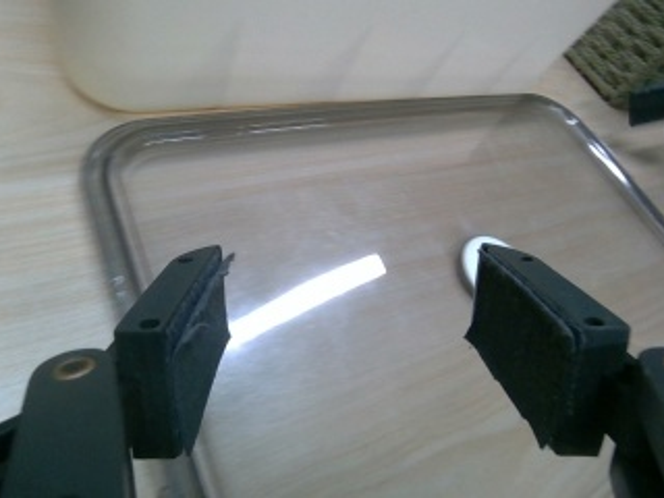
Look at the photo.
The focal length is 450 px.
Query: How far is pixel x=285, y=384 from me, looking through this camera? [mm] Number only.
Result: 144
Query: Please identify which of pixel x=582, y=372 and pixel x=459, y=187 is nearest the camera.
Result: pixel x=582, y=372
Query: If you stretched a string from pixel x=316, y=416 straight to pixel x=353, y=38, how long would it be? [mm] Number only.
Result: 150
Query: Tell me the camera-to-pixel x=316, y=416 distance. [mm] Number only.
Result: 143
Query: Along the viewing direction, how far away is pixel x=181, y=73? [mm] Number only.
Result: 168
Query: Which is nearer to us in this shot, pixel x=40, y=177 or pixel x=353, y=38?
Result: pixel x=40, y=177
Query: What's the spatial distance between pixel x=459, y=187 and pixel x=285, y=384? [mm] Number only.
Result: 139
